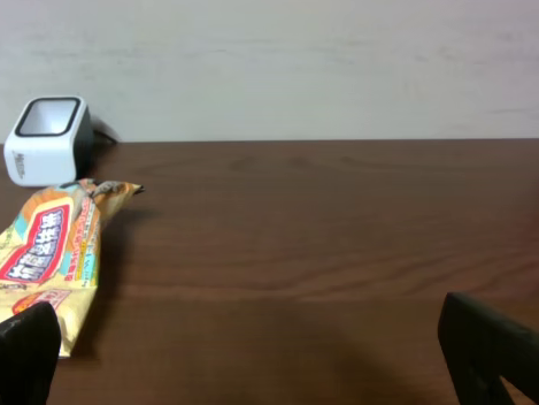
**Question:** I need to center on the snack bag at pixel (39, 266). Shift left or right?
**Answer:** Left

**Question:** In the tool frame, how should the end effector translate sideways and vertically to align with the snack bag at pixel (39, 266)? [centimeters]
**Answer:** 16.8 centimeters left / 10.9 centimeters down

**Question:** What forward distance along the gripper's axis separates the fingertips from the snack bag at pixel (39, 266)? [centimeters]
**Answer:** Roughly 18.2 centimeters

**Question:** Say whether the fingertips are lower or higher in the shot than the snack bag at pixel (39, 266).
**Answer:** Lower

